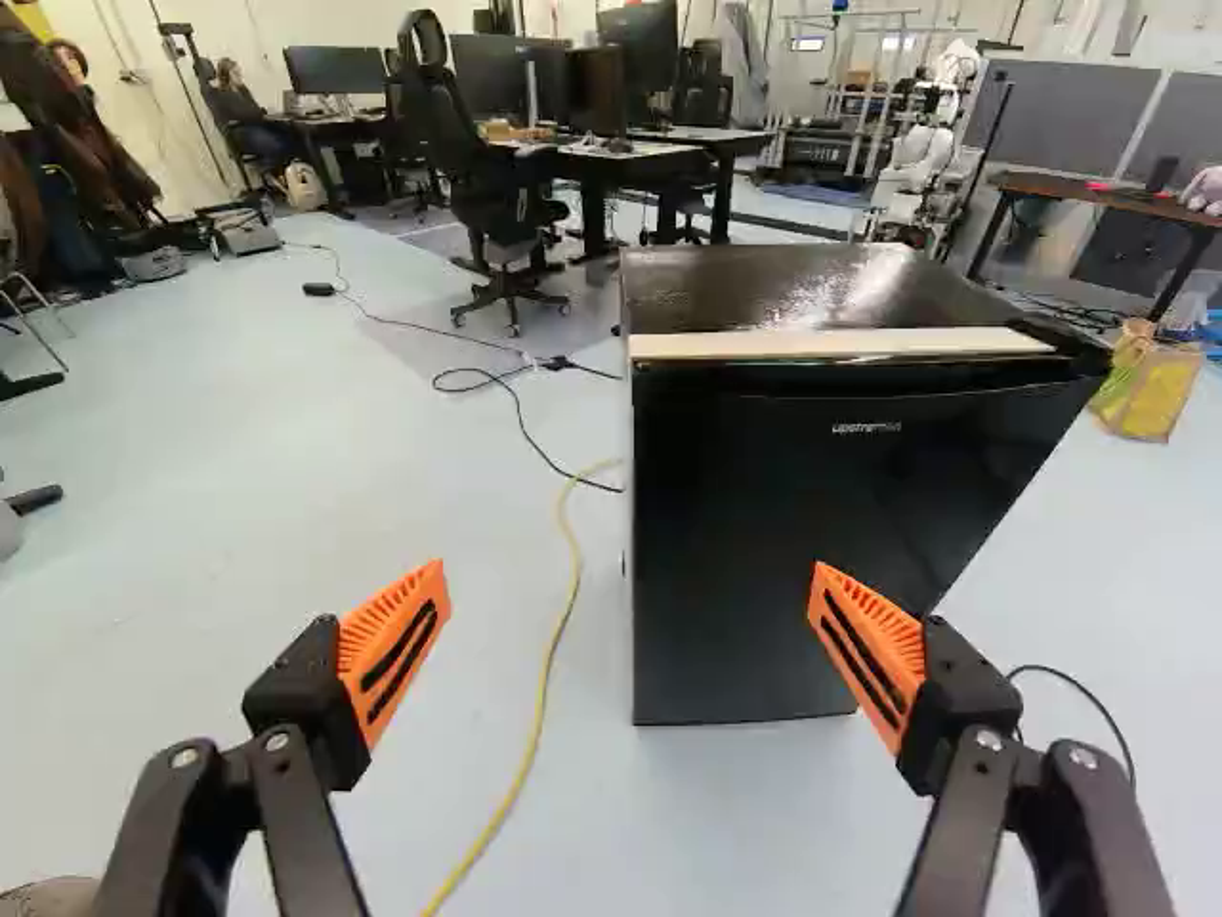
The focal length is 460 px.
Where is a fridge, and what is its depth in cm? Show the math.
Pixel: (821, 526)
Edges: (630, 487), (1034, 476)
Span in pixels = √((1034 - 630)² + (487 - 476)²) = 404 px
Real span ≈ 45.1 cm
Distance from the camera = focal length · real span / span in pixels = 460 · 45.1 / 404 = 51.4 cm
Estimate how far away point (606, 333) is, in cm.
231.7
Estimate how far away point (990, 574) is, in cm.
118.8
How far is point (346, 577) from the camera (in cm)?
118.3
